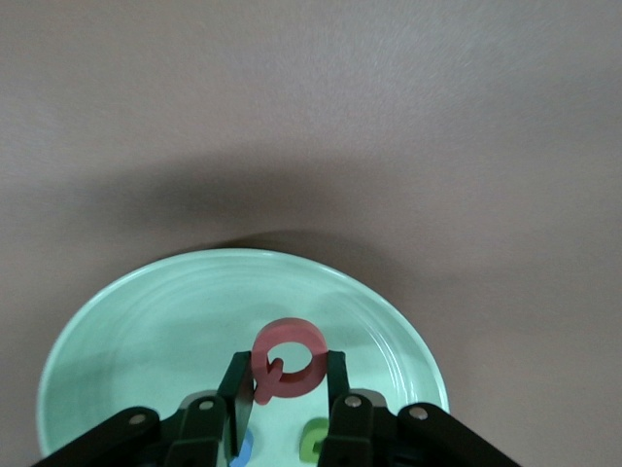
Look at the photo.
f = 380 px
If I'm looking through this camera, how far away is the spot at pixel (409, 246)? Give it in centimetres. Round it.

Around 18 centimeters.

depth of the spot at pixel (36, 89)
Give it in centimetres. Round it.

Around 17 centimeters.

is the spot at pixel (66, 71) further away than 8 centimeters from cam
(yes/no)

Yes.

Which one is closer to the lens, the spot at pixel (562, 37) or the spot at pixel (389, 424), in this image?

The spot at pixel (389, 424).

the spot at pixel (586, 173) vs the spot at pixel (511, 380), which is further away

The spot at pixel (511, 380).

